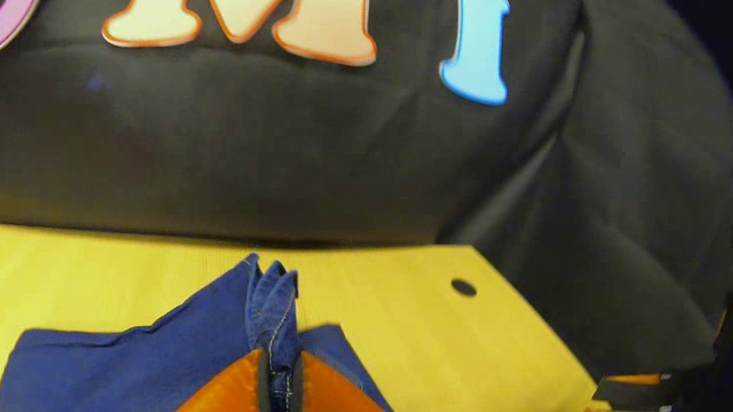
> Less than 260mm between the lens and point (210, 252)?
No
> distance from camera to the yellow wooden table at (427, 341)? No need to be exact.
Approximately 386mm
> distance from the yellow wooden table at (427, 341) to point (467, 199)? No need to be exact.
Approximately 307mm
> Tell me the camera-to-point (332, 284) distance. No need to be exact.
Approximately 440mm
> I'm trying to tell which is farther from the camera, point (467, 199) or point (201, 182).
Point (467, 199)
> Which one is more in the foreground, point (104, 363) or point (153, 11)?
Point (104, 363)
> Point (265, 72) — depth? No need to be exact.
Approximately 326mm
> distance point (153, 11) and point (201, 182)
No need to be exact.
Approximately 261mm
